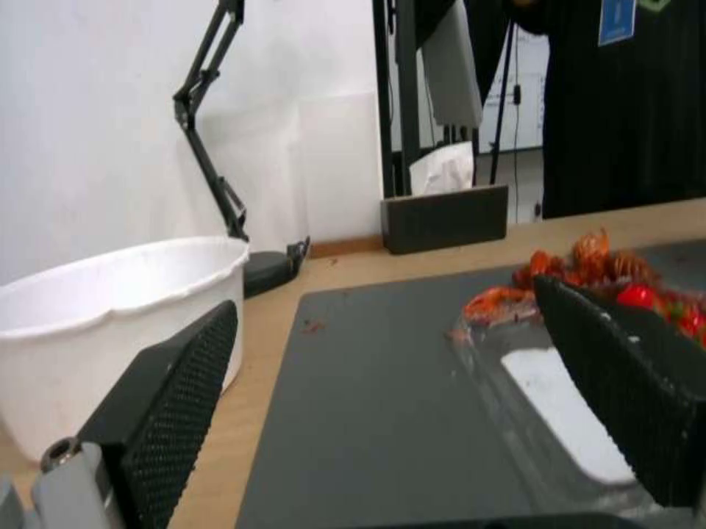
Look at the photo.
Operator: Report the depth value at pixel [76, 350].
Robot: 0.240 metres.
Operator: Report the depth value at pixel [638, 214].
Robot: 0.731 metres.
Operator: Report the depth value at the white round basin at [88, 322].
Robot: 0.234 metres.
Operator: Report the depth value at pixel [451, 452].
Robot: 0.240 metres.
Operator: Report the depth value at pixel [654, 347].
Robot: 0.079 metres.
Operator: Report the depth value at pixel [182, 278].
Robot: 0.433 metres.
